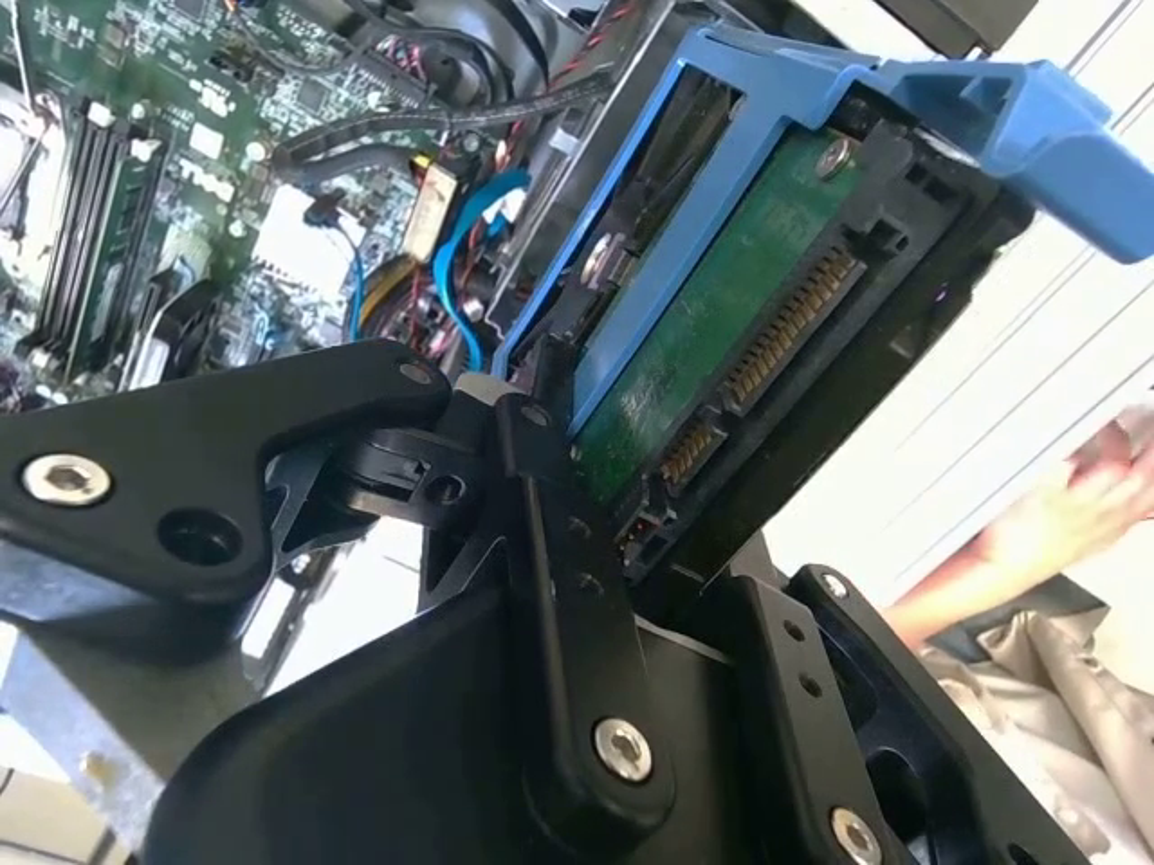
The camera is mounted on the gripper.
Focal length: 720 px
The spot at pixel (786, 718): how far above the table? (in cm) 30.1
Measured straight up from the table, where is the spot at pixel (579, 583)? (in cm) 29.0
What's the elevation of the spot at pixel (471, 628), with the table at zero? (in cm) 29.5
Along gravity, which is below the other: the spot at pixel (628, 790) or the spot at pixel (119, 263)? spot at pixel (119, 263)
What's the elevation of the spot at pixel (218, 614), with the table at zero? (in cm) 30.4
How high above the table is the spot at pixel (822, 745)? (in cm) 30.3
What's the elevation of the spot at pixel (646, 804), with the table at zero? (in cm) 31.6
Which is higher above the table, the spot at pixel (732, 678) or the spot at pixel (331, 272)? spot at pixel (732, 678)
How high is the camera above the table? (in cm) 34.9
